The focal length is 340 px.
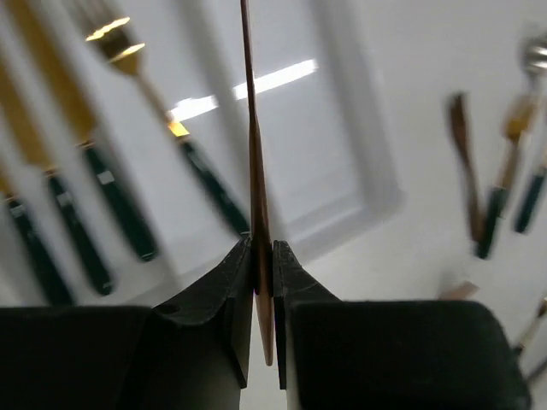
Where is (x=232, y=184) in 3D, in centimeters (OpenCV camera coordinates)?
(-3.3, -1.9, 25.3)

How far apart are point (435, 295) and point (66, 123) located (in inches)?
14.82

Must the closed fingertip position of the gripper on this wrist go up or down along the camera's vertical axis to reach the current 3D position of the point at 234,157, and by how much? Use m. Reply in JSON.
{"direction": "up", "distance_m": 0.055}

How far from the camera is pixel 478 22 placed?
34.0 cm

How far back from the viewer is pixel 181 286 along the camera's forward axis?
0.248 m

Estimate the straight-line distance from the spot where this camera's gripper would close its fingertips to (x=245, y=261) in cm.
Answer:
3.7

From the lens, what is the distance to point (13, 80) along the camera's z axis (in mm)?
193

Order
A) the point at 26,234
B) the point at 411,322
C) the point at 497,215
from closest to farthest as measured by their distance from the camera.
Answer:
1. the point at 411,322
2. the point at 26,234
3. the point at 497,215

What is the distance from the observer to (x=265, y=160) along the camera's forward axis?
263 millimetres

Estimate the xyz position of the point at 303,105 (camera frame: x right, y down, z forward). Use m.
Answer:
(0.022, -0.084, 0.270)

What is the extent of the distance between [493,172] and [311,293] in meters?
0.385

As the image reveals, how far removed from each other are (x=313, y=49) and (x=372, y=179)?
0.125 m

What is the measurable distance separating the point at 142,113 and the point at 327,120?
0.478 feet

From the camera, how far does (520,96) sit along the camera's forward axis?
1.249ft

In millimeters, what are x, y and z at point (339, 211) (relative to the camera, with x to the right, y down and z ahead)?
(56, 1, 296)

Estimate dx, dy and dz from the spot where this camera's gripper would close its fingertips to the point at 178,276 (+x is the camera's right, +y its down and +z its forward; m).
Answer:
(-0.066, 0.033, 0.096)

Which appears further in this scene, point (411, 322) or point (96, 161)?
point (96, 161)

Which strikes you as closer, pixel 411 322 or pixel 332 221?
pixel 411 322

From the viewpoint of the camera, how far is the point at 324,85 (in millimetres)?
276

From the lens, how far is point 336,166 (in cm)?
28.9

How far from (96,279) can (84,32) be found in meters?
0.156

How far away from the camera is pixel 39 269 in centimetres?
20.3

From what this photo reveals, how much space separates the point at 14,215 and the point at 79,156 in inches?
1.98

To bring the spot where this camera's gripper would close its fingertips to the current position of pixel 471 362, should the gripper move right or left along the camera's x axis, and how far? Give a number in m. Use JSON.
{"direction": "right", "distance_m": 0.024}

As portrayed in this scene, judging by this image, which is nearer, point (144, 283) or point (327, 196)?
point (144, 283)

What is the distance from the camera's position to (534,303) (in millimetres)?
447

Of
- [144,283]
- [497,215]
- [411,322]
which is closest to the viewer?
[411,322]
